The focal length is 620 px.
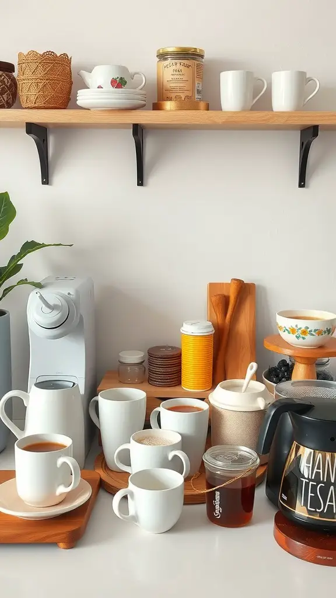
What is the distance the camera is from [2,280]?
136 cm

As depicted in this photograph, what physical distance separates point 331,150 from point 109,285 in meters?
0.63

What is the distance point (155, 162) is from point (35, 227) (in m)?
0.33

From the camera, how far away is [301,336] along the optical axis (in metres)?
1.28

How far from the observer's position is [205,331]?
1.38m

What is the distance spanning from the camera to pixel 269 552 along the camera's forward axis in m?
1.00

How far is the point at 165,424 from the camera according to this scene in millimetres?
1198

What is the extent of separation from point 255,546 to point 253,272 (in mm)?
693

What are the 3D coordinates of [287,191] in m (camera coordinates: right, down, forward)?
(0.29, -0.26, 1.49)

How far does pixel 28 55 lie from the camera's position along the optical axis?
4.20ft

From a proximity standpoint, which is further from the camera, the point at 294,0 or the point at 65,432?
the point at 294,0

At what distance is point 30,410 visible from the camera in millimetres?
1197

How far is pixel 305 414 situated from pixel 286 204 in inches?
26.0

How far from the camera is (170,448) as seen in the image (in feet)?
3.62

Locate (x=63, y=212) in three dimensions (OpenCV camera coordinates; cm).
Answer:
(-26, -21, 150)

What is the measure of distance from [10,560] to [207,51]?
1138 mm

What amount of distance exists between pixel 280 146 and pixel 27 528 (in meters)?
1.01

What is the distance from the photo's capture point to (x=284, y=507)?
1.03 m

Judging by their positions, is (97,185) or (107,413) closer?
(107,413)

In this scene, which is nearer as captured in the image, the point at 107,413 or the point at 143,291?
the point at 107,413

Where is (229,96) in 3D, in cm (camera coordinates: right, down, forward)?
(13, -43, 130)
